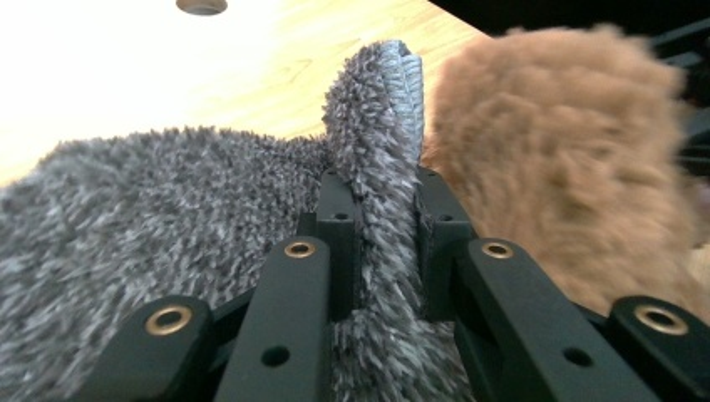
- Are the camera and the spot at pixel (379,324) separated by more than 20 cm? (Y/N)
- N
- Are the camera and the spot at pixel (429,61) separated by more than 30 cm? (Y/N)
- Y
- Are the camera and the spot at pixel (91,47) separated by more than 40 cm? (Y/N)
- N
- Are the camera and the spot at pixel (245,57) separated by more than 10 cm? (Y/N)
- Y
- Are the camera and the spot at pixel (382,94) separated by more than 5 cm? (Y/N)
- Y
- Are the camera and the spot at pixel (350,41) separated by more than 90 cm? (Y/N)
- N
